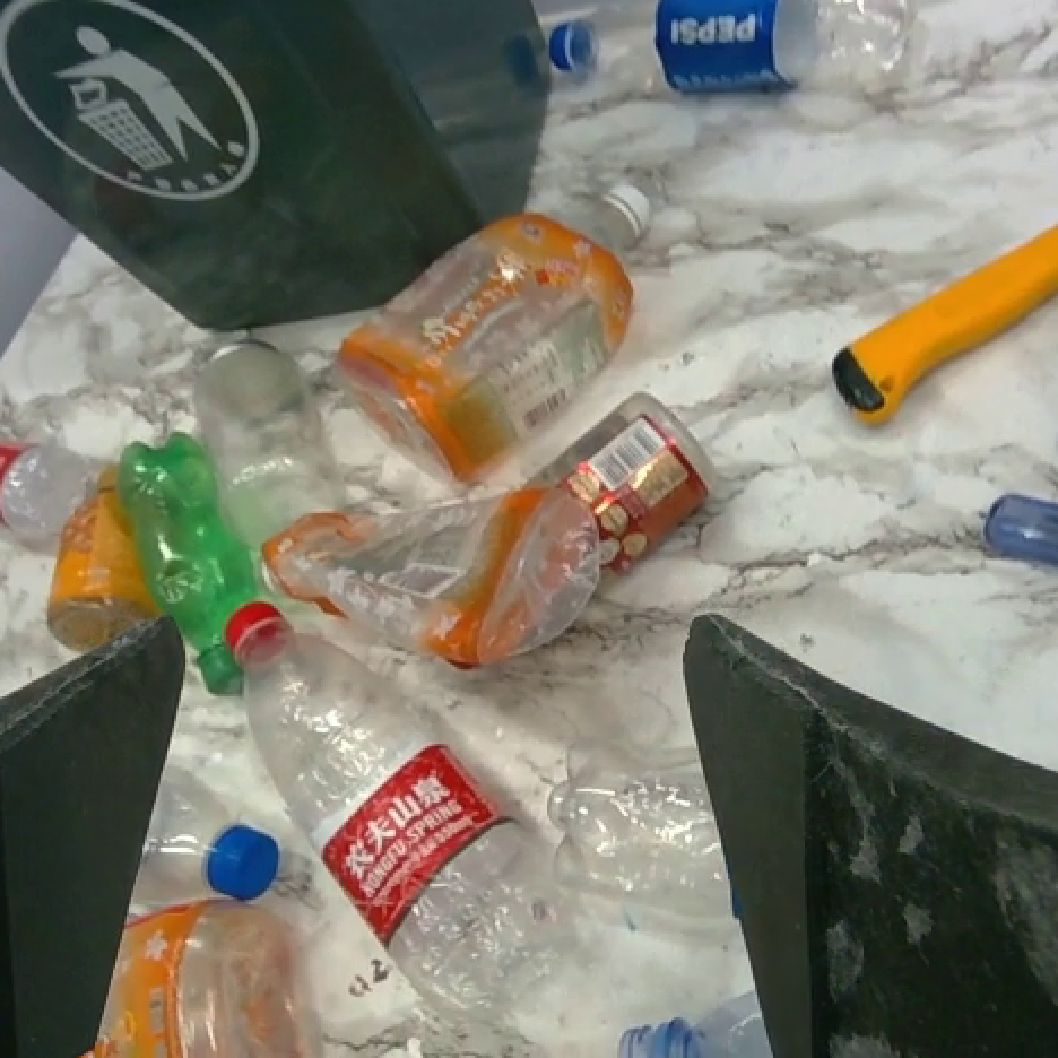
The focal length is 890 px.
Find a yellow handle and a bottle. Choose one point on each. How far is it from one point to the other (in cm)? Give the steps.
Yellow handle: pixel (982, 304), depth ≈ 38.1 cm
Bottle: pixel (444, 873), depth ≈ 33.4 cm
Gap across the image ≈ 32.6 cm
Depth gap = 38.1 − 33.4 = 4.7 cm
Distance = √(gap across the image² + depth gap²) = √(32.6² + 4.7²) = 32.9 cm
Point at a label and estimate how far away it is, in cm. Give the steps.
Pixel: (428, 810)
Edges: (348, 897), (472, 781)
Apparent size = √((472 − 348)² + (897 − 781)²) = 170 px
Physical size ≈ 6.7 cm
Distance from the camera = focal length × physical size / apparent size = 890 × 6.7 / 170 = 35.1 cm
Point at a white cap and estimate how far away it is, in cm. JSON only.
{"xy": [625, 195], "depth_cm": 49.8}
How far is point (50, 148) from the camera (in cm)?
49.1
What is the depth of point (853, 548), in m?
0.37
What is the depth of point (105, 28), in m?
0.41
